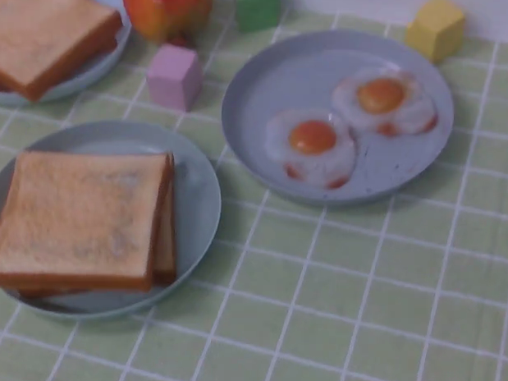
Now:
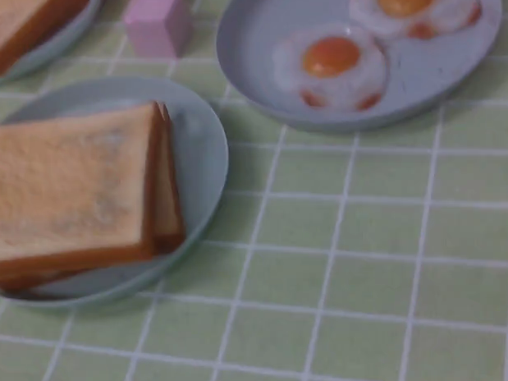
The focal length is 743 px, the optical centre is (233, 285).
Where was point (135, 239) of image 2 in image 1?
[141, 273]
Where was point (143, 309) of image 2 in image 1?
[135, 331]
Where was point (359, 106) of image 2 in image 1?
[329, 185]
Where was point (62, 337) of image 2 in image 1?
[66, 345]
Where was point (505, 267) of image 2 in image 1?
[421, 339]
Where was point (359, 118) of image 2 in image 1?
[328, 198]
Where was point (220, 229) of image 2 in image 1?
[205, 273]
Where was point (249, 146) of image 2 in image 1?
[237, 208]
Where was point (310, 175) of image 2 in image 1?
[283, 241]
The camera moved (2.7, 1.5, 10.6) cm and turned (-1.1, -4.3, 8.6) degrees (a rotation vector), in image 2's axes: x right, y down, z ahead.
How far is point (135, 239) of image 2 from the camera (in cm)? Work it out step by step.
Same point in image 1: (141, 273)
Lens distortion: small
Corrected for the turn = (141, 273) rotated by (1.1, 4.3, -8.6) degrees = (195, 269)
Shift in x = 195 − 135 = 60 px
Pixels from centre = 195 − 233 = -38 px
Depth = (focal length × move right − pixels from centre × move ahead) / shift = (743 × 2.7 − (-38) × 10.6) / 60 = (2006.1 − (-402.8)) / 60 = 2408.9 / 60 = 40.1 cm
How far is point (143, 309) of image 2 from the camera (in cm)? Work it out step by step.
Same point in image 1: (135, 331)
Lens distortion: small
Corrected for the turn = (135, 331) rotated by (1.1, 4.3, -8.6) degrees = (198, 326)
Shift in x = 198 − 143 = 55 px
Pixels from centre = 198 − 233 = -35 px
Depth = (focal length × move right − pixels from centre × move ahead) / shift = (743 × 2.7 − (-35) × 10.6) / 55 = (2006.1 − (-371)) / 55 = 2377.1 / 55 = 43.2 cm
